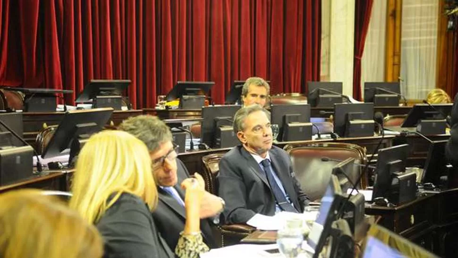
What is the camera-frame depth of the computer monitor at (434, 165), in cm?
388.5
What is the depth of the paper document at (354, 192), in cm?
360.2
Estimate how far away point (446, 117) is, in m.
6.262
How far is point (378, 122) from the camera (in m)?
7.730
